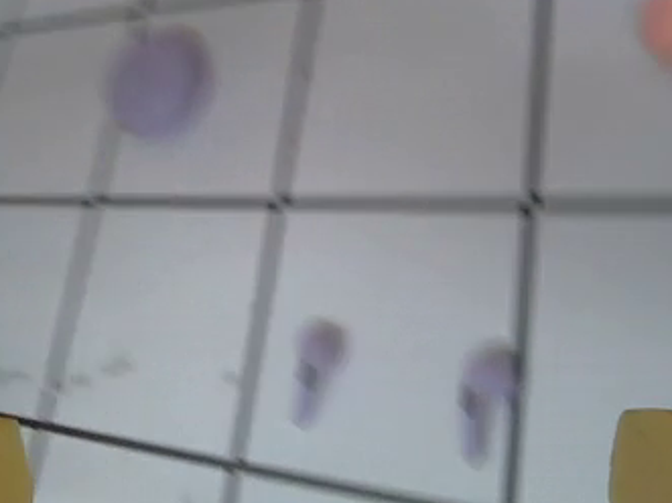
Jaw opening for the lilac charging case at [163, 80]?
approximately 5 centimetres
Depth-wise, which is further back, the lilac earbud at [488, 386] or the lilac charging case at [163, 80]?
the lilac charging case
